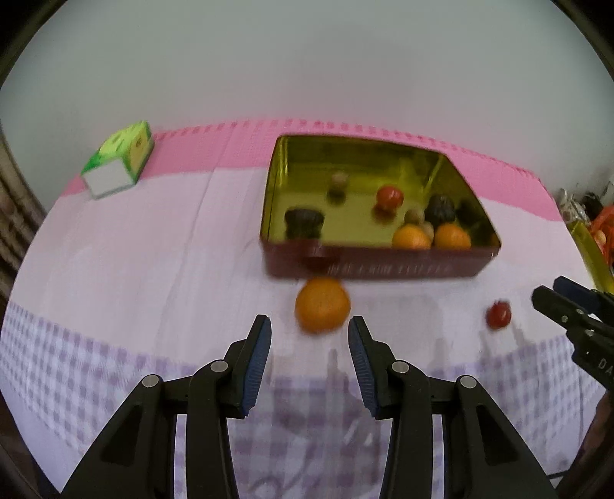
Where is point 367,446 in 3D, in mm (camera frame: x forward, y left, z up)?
(128, -44, -136)

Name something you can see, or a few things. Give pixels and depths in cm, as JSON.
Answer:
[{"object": "orange", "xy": [322, 309], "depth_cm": 16.0}, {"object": "tabletop", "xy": [154, 250], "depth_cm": 21.4}, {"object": "tin", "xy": [368, 265], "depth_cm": 18.3}]

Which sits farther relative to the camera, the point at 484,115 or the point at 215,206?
the point at 484,115

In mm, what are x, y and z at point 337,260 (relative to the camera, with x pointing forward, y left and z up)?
(178, -23, 0)

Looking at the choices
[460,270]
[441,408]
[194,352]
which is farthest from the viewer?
[460,270]

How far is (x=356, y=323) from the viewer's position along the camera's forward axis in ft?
0.352

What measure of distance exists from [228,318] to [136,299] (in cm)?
10.0

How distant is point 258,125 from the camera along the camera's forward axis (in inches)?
14.07

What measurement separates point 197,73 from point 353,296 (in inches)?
16.96

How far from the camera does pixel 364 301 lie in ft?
0.641

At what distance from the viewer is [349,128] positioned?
36.4cm

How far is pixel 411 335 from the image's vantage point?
0.178m

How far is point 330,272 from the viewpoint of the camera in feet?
0.628

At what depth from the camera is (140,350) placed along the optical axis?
15.6cm

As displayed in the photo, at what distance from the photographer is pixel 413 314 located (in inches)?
7.45

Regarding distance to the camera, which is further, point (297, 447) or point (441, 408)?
point (297, 447)

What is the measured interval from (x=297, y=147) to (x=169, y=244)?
0.189 meters

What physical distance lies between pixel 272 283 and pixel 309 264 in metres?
0.040
